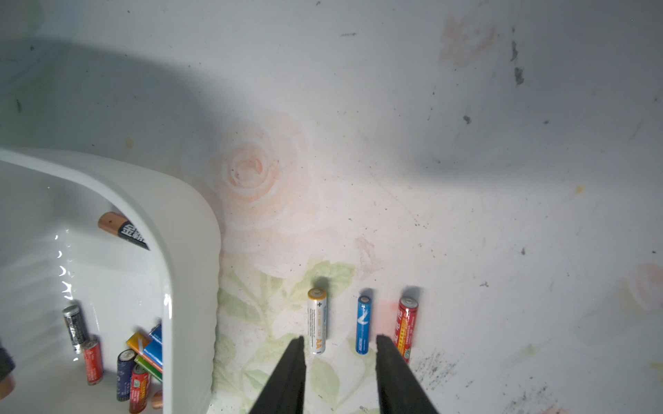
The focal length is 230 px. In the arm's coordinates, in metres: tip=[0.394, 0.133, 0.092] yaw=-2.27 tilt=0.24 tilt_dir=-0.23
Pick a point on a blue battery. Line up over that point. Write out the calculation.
Blue battery: pixel (364, 301)
Going straight down, the gripper lands at: (346, 257)
Gap right in the image ≈ 0.014 m
Gap up in the image ≈ -0.030 m
Image right, in the arm's axes = (cos(yaw), sin(yaw)) = (cos(-2.27), sin(-2.27)) = (-0.644, -0.765)
Image up, in the arm's axes = (-sin(yaw), cos(yaw)) = (0.765, -0.644)
Move = gap right × image right + gap up × image up = 0.014 × (-0.644, -0.765) + (-0.030) × (0.765, -0.644) = (-0.032, 0.009) m
New position = tip + move = (0.394, 0.133) + (-0.032, 0.009) = (0.362, 0.142) m
Distance to move = √((-0.032)² + 0.009²) = 0.033 m
Lined up to begin with (within 0.02 m)? 0.033 ≥ 0.02, so no
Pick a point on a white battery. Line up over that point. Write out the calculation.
White battery: pixel (316, 294)
Going straight down, the gripper lands at: (346, 257)
Gap right in the image ≈ -0.021 m
Gap up in the image ≈ -0.026 m
Image right, in the arm's axes = (cos(yaw), sin(yaw)) = (cos(-2.27), sin(-2.27)) = (-0.644, -0.765)
Image up, in the arm's axes = (-sin(yaw), cos(yaw)) = (0.765, -0.644)
Move = gap right × image right + gap up × image up = -0.021 × (-0.644, -0.765) + (-0.026) × (0.765, -0.644) = (-0.006, 0.033) m
New position = tip + move = (0.394, 0.133) + (-0.006, 0.033) = (0.388, 0.166) m
Distance to move = √((-0.006)² + 0.033²) = 0.034 m
Lined up to begin with (within 0.02 m)? 0.034 ≥ 0.02, so no
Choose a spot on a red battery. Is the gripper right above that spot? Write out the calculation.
Red battery: pixel (90, 345)
Going straight down, the gripper lands at: (346, 257)
Gap right in the image ≈ -0.235 m
Gap up in the image ≈ -0.092 m
Image right, in the arm's axes = (cos(yaw), sin(yaw)) = (cos(-2.27), sin(-2.27)) = (-0.644, -0.765)
Image up, in the arm's axes = (-sin(yaw), cos(yaw)) = (0.765, -0.644)
Move = gap right × image right + gap up × image up = -0.235 × (-0.644, -0.765) + (-0.092) × (0.765, -0.644) = (0.081, 0.239) m
New position = tip + move = (0.394, 0.133) + (0.081, 0.239) = (0.475, 0.372) m
Distance to move = √(0.081² + 0.239²) = 0.252 m
Lined up (within 0.02 m)? 0.252 ≥ 0.02, so no
